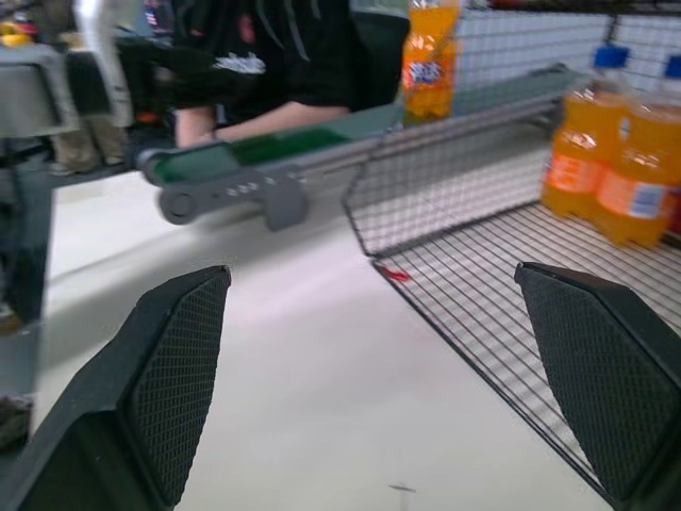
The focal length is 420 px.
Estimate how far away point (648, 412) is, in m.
0.061
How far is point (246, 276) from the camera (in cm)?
38.5
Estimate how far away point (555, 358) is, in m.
0.085
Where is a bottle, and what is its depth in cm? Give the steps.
Location: (431, 59)
Endpoints: (402, 59), (453, 63)
Apparent size = √((453 - 402)² + (63 - 59)²) = 51 px
Real size ≈ 6.0 cm
Depth = focal length · real size / apparent size = 420 · 6.0 / 51 = 49.4 cm
